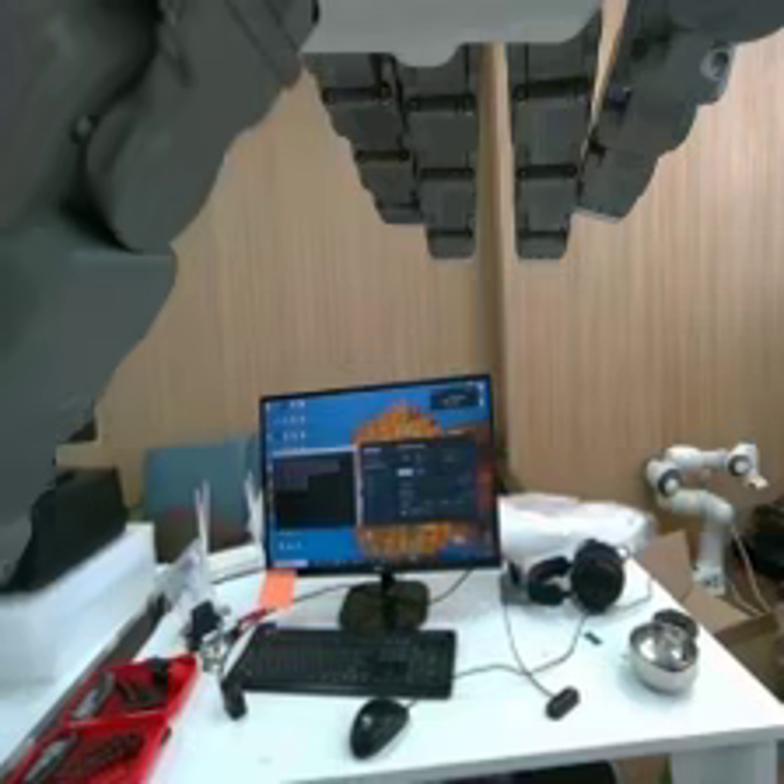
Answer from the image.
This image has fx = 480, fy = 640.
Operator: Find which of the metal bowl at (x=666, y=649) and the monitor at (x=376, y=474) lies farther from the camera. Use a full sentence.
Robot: When the metal bowl at (x=666, y=649) and the monitor at (x=376, y=474) are compared by camera distance, the farther is the monitor.
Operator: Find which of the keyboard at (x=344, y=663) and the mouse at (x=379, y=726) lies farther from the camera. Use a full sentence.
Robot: When the keyboard at (x=344, y=663) and the mouse at (x=379, y=726) are compared by camera distance, the farther is the keyboard.
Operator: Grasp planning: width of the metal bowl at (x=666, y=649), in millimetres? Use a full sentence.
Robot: A gripper closing on the metal bowl at (x=666, y=649) needs an opening of about 107 mm.
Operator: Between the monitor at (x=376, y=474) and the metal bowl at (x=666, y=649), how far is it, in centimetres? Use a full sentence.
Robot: Going straight from the metal bowl at (x=666, y=649) to the monitor at (x=376, y=474) covers 61.3 cm.
